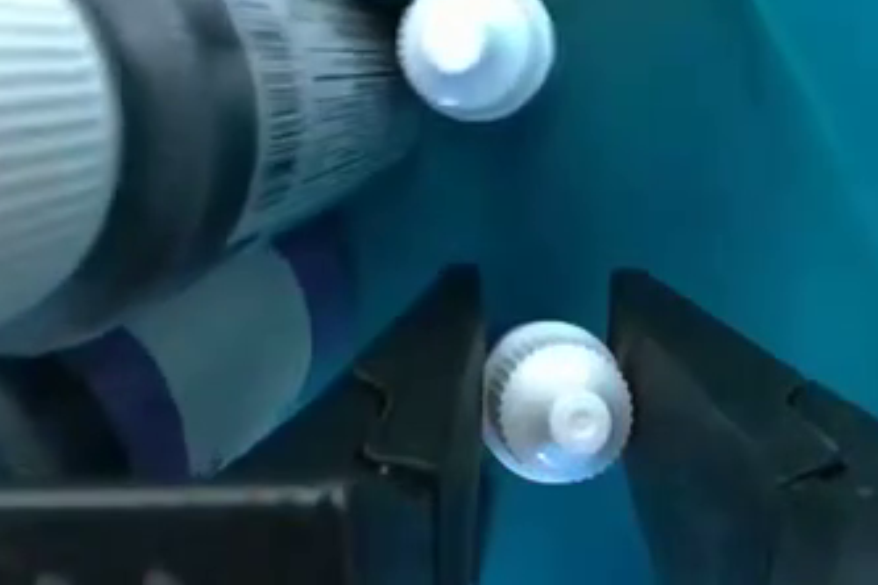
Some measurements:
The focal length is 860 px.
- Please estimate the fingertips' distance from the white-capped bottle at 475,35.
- It measures 0.039 m.
